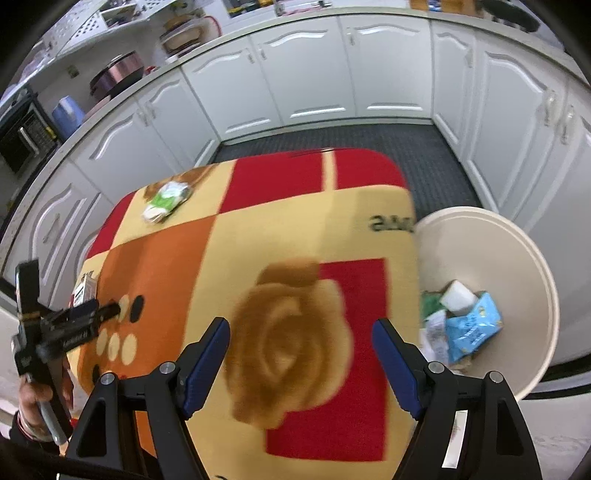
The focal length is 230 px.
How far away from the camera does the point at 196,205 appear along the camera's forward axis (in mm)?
277

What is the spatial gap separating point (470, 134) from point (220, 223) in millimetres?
1000

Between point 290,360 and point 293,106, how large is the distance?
1.36 meters

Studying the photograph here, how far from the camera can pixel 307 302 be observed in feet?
0.57

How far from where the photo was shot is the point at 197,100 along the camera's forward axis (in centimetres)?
104.8

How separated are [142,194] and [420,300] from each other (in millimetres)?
480

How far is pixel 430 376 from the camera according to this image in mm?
64

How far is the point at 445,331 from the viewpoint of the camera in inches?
13.62

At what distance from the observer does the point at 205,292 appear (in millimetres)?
205

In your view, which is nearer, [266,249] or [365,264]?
[365,264]

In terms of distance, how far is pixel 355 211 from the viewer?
20.5cm

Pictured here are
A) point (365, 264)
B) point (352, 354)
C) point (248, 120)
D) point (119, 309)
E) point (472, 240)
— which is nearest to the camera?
point (352, 354)

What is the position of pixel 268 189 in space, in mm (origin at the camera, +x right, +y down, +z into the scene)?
(-33, -84, 251)

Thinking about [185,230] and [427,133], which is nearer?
[185,230]

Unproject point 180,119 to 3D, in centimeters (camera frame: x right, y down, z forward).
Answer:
(-64.2, -78.7, 94.8)

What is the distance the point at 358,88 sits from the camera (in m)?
0.94

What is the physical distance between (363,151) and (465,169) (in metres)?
0.86

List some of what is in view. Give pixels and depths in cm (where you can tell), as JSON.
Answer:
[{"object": "bin", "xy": [524, 258]}, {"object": "white block", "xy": [458, 297], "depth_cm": 35.5}, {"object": "blue packet", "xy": [474, 328], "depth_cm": 30.1}]
